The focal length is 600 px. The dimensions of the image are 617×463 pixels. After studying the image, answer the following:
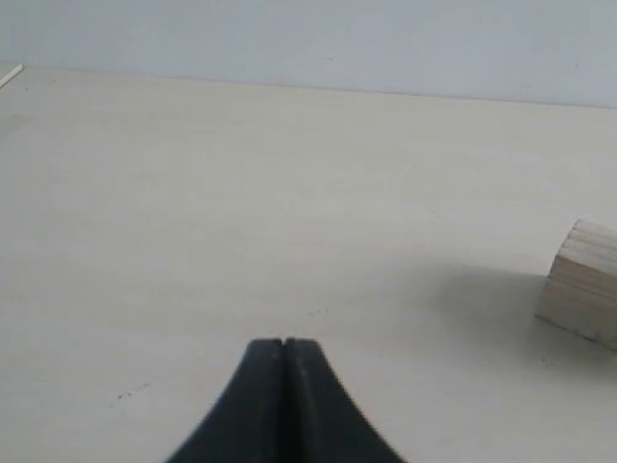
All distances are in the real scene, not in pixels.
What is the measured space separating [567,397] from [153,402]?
0.734 ft

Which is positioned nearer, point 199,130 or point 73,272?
point 73,272

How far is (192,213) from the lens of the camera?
0.462 metres

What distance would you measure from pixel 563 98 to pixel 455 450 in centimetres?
47.7

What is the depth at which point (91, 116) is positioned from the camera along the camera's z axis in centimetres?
58.5

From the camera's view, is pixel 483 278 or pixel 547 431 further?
pixel 483 278

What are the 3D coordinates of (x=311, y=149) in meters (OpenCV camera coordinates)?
(0.003, -0.076, 0.554)

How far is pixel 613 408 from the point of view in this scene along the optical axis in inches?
13.20

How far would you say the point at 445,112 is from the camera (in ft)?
2.069

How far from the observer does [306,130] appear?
58.3 cm

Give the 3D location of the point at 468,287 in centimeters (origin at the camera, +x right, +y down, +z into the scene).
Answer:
(10.6, 3.7, 40.8)

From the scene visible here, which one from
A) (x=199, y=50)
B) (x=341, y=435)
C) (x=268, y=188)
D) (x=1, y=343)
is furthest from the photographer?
(x=199, y=50)

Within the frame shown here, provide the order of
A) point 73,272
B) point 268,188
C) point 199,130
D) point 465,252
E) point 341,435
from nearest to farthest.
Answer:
point 341,435 → point 73,272 → point 465,252 → point 268,188 → point 199,130

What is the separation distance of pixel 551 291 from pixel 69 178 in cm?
37.1

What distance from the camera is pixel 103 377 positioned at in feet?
1.086

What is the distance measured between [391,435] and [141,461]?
0.408 feet

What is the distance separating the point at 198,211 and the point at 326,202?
0.102 metres

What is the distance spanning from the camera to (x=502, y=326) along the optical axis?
38.1cm

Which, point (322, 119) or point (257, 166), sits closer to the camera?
point (257, 166)

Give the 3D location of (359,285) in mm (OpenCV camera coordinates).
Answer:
(34, 36, 405)

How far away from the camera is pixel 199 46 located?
648 millimetres

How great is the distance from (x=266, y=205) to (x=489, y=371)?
0.210 meters

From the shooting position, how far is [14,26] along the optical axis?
0.647 metres
